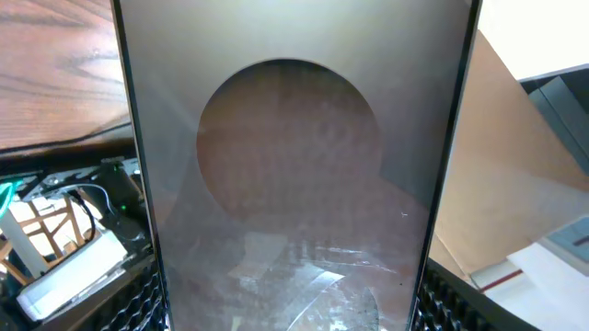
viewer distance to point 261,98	7 cm
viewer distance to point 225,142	8 cm
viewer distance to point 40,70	25 cm
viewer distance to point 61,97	30 cm
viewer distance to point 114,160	45 cm
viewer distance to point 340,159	8 cm
